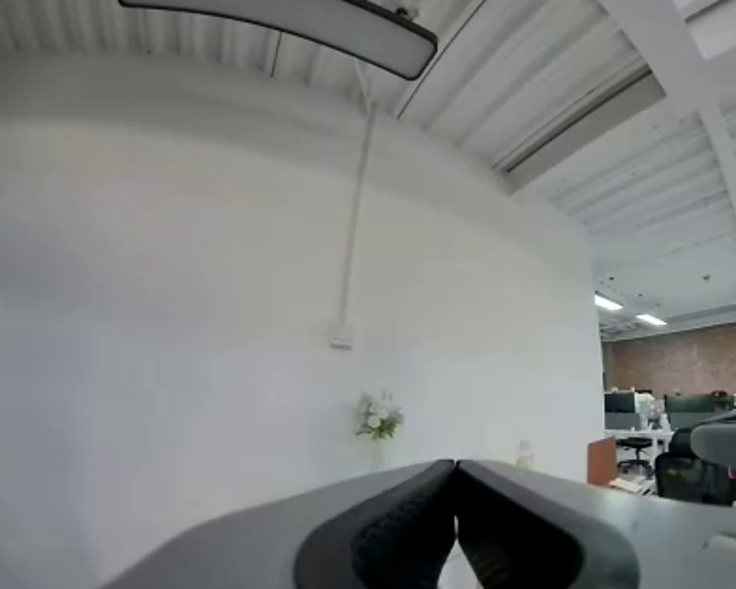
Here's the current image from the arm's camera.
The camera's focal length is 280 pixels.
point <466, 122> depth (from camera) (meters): 1.489
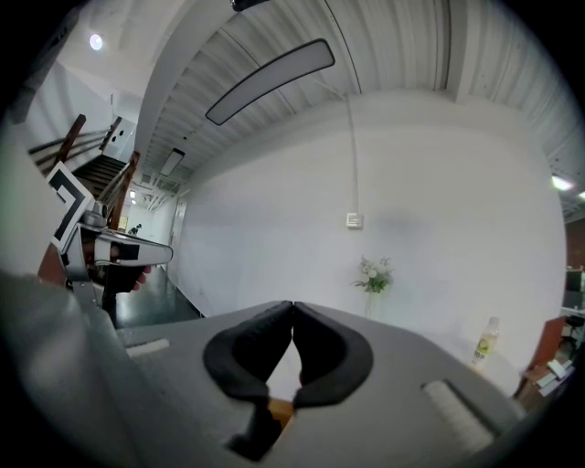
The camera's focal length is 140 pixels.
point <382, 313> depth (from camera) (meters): 0.613
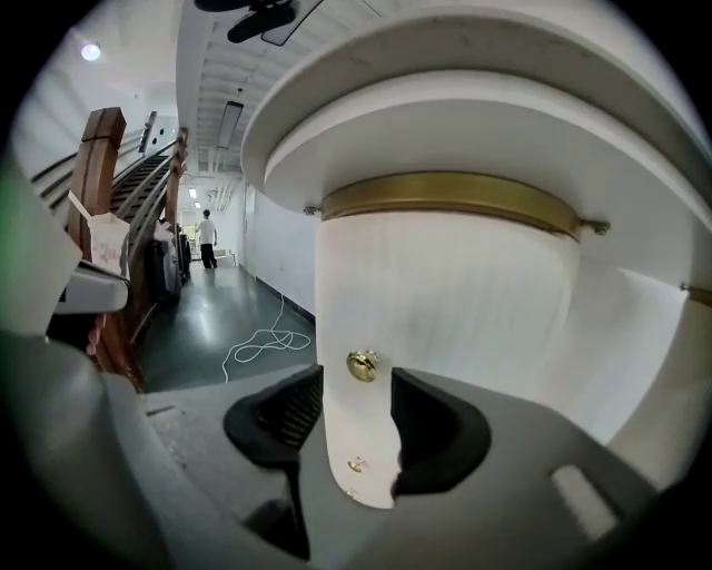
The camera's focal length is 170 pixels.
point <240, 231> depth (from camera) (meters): 3.281
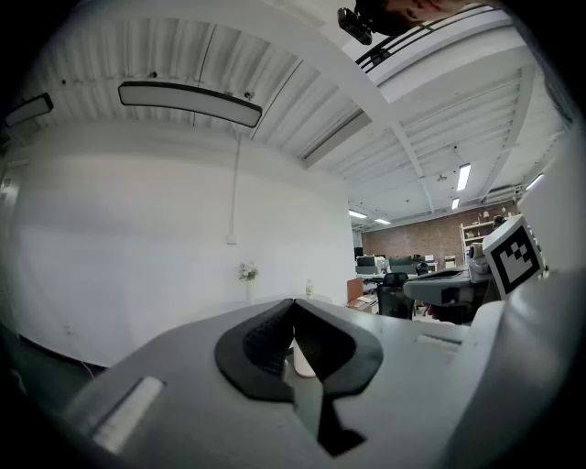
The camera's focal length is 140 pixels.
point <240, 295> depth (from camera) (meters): 1.168
